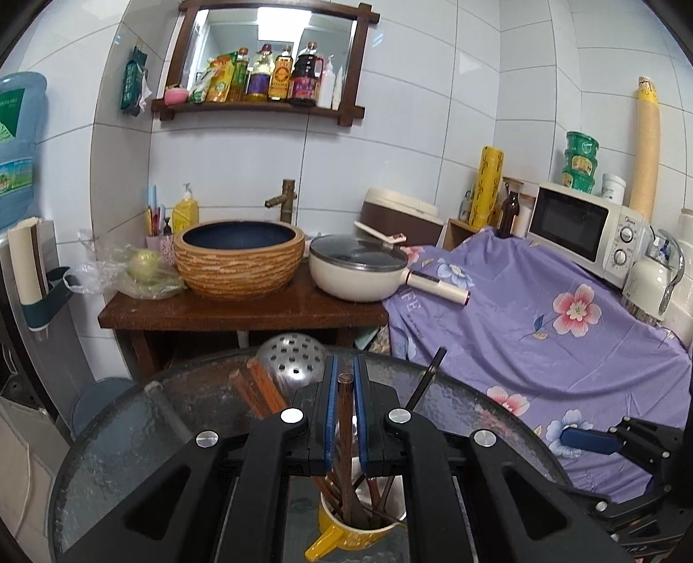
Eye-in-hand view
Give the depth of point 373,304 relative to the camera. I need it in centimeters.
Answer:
75.5 cm from the camera.
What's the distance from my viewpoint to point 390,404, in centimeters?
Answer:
I'd estimate 8.6 cm.
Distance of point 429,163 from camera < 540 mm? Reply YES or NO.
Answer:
NO
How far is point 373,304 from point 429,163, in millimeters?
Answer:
I get 712 mm.
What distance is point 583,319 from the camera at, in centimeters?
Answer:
That's 55.7 cm.
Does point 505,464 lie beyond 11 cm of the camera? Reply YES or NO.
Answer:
NO
